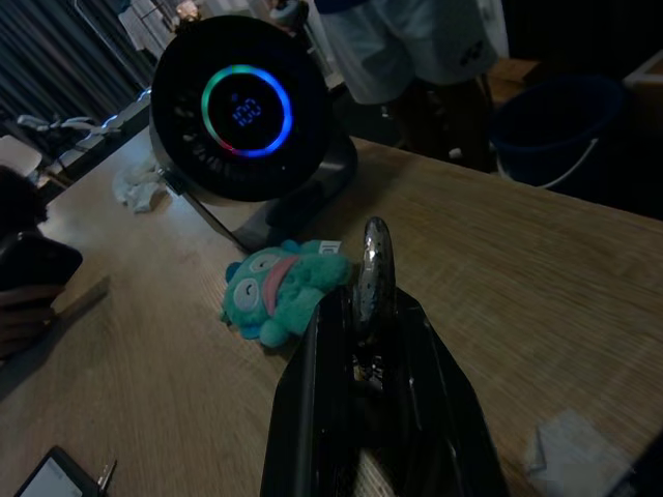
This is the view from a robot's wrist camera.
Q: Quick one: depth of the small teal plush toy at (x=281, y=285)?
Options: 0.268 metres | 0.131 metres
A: 0.268 metres
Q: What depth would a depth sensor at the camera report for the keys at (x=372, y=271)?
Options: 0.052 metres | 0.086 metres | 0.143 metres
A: 0.086 metres
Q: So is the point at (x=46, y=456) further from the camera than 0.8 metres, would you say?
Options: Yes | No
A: No
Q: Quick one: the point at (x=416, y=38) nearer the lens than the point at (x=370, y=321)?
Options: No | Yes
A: No
